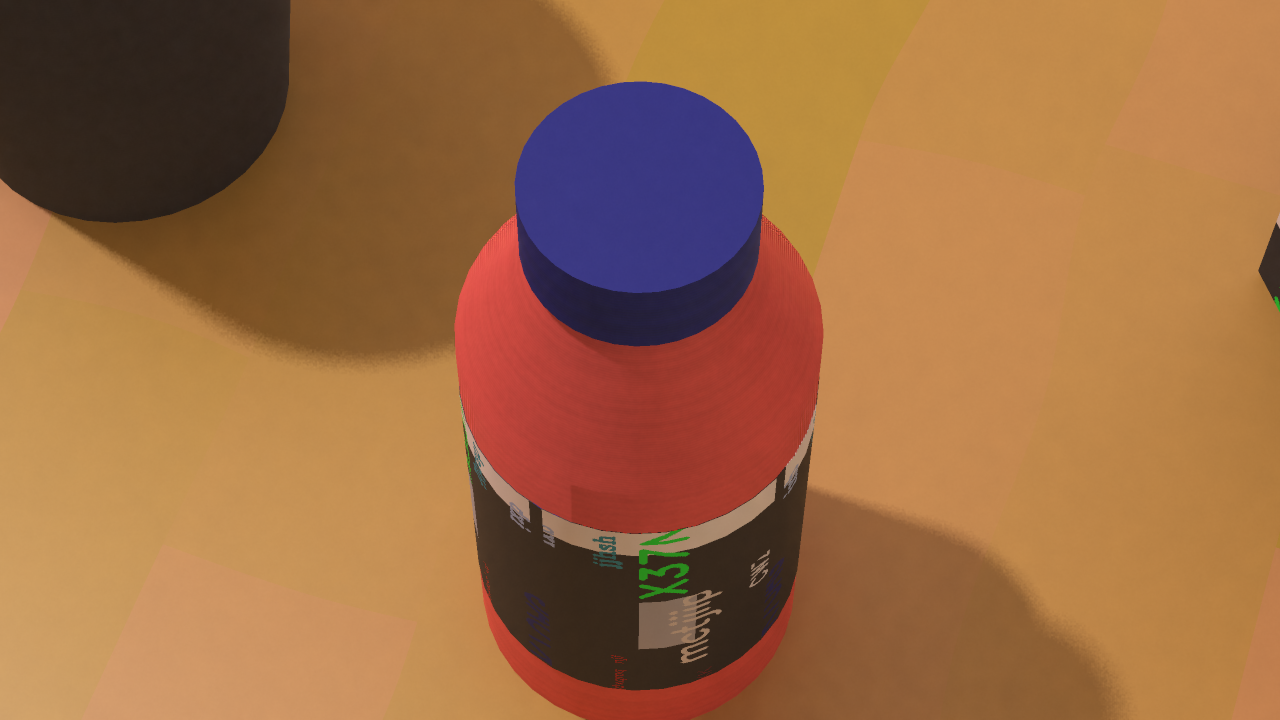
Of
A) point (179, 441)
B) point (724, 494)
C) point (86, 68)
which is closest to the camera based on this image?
point (724, 494)

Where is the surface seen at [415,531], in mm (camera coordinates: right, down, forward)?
(-35, 27, 454)

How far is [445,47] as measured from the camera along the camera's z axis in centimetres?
49.8

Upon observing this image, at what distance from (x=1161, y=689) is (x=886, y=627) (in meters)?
0.043

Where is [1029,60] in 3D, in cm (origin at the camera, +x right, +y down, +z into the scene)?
(6.7, -5.1, 49.7)

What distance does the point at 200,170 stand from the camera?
47.3 centimetres

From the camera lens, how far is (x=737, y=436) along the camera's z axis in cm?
36.7

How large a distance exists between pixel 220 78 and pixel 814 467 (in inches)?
4.39

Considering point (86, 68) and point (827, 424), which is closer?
point (86, 68)

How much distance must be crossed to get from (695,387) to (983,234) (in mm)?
132

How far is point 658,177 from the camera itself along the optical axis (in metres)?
0.349

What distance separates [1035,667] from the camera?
1.455 ft

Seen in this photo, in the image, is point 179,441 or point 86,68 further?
point 179,441

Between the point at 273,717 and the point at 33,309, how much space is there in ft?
0.273

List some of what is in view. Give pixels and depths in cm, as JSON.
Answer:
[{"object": "bottle", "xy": [638, 409], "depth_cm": 36.0}]

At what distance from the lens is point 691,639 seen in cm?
41.2

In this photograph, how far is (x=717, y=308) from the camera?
352 millimetres

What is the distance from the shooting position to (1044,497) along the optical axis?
0.457m
